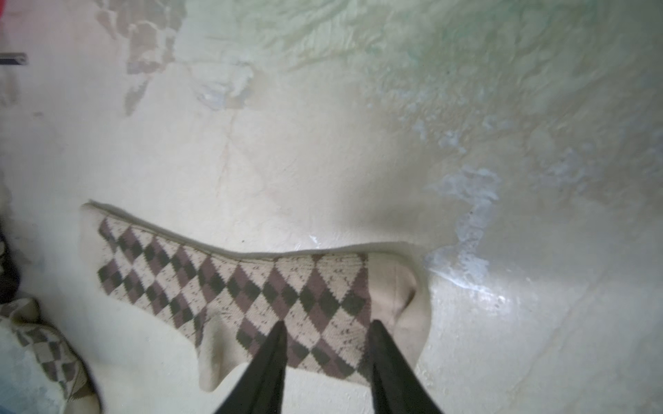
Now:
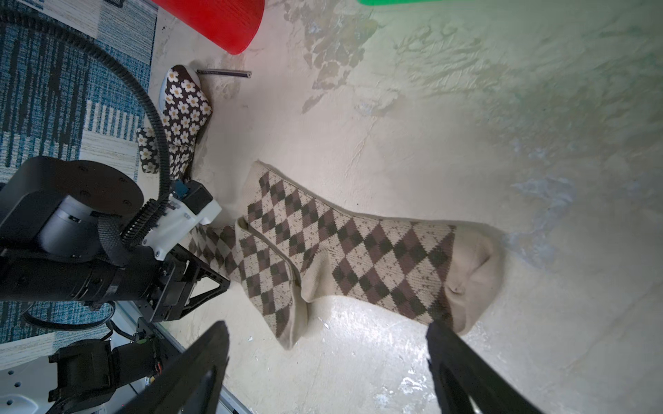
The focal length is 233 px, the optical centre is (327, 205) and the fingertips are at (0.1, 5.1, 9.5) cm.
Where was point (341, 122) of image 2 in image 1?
[186, 123]
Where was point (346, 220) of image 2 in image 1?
[232, 269]
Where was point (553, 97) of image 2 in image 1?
[457, 52]
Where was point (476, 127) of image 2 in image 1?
[367, 109]
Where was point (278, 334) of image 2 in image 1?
out of view
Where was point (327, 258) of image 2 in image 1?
[223, 324]
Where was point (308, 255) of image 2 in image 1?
[198, 324]
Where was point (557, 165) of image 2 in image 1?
[473, 152]
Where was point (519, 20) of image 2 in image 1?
out of view
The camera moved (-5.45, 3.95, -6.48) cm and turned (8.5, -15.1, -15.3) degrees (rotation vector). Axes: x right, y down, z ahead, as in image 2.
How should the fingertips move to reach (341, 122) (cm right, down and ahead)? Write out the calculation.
In image 1: (186, 123)
Lens distortion: small
Corrected for the turn = (186, 123) rotated by (-8.5, 15.1, 15.3) degrees = (281, 144)
Disparity in x = 281 - 341 = -60 px
Pixels from centre = 281 - 327 = -46 px
Depth = (focal length × move right - pixels from centre × move ahead) / disparity = (233 × (-5.45) - (-46) × (-6.48)) / (-60) = (-1269.85 - 298.08) / (-60) = -1567.93 / (-60) = 26.1 cm
Right of the camera ≈ 1.6 cm
Down from the camera ≈ -8.7 cm
From the fingertips = (right, down, depth) - fingertips = (1.6, -8.7, 26.1) - (0.1, 5.1, 9.5) = (1.5, -13.8, 16.6) cm
Between the fingers? no
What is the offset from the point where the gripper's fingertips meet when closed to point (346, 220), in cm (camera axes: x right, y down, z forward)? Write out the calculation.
In image 1: (232, 269)
Lens distortion: small
Corrected for the turn = (232, 269) rotated by (-8.5, 15.1, 15.3) degrees = (278, 282)
Disparity in x = 278 - 346 = -68 px
Pixels from centre = 278 - 327 = -49 px
Depth = (focal length × move right - pixels from centre × move ahead) / disparity = (233 × (-5.45) - (-49) × (-6.48)) / (-68) = (-1269.85 - 317.52) / (-68) = -1587.37 / (-68) = 23.3 cm
Right of the camera = (x - centre x) × depth / focal length = (346 - 327) × 23.3 / 233 = 1.9 cm
Down from the camera = (y - centre y) × depth / focal length = (220 - 205) × 23.3 / 233 = 1.5 cm
From the fingertips = (right, down, depth) - fingertips = (1.9, 1.5, 23.3) - (0.1, 5.1, 9.5) = (1.8, -3.6, 13.8) cm
Between the fingers? no
